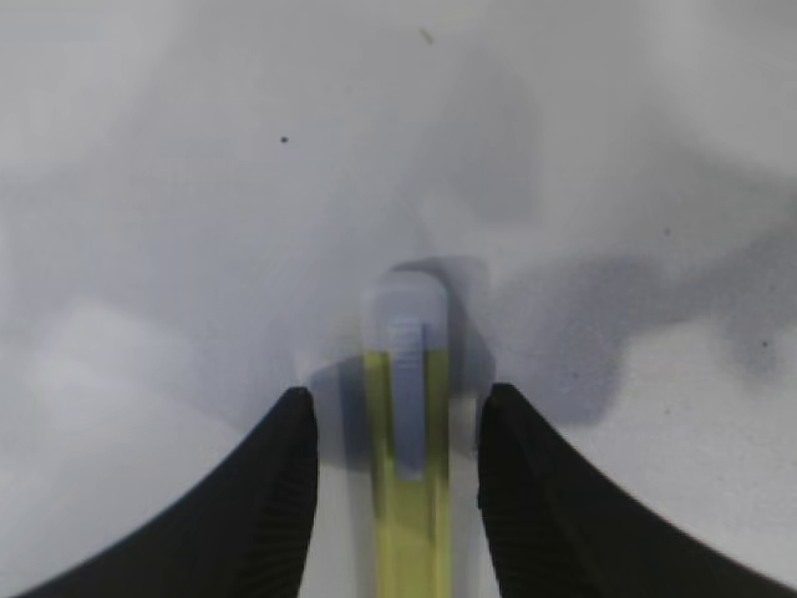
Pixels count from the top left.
Query: Measure how far the knife at 409,425 is from the gripper's fingertips. Use centimeters.
Result: 1.0
